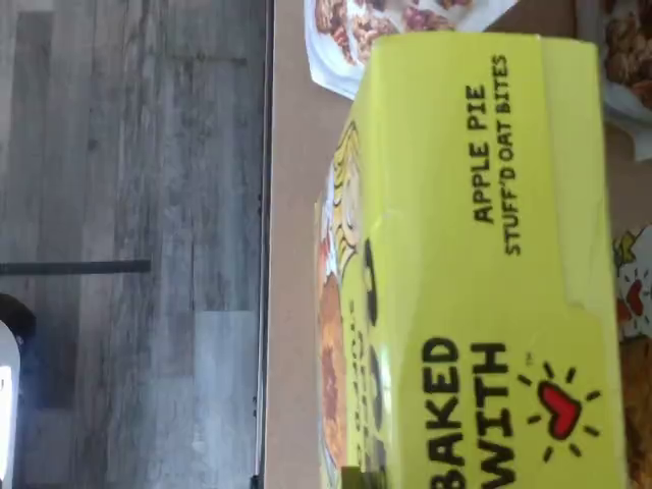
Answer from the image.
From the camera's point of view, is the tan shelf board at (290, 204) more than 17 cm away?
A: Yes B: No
A

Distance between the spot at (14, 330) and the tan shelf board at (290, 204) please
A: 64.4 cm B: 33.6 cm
A

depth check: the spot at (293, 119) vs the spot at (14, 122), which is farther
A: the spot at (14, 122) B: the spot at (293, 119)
A

